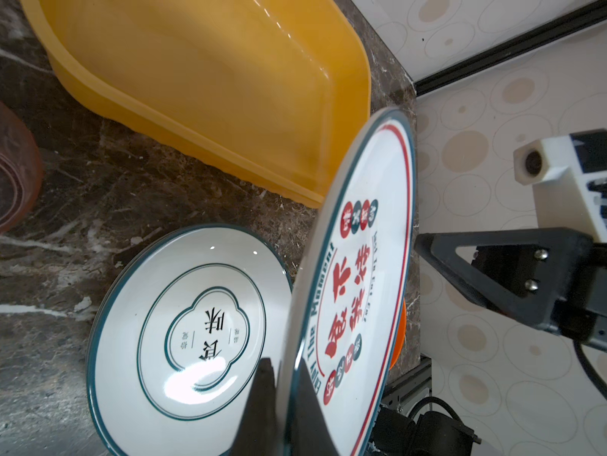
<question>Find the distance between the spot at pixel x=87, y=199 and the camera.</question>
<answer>18.9cm</answer>
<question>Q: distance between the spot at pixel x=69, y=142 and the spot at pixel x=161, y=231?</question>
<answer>9.4cm</answer>
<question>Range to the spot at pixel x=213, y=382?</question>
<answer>24.2cm</answer>
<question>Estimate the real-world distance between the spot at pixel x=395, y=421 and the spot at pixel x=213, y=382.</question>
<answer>35.1cm</answer>
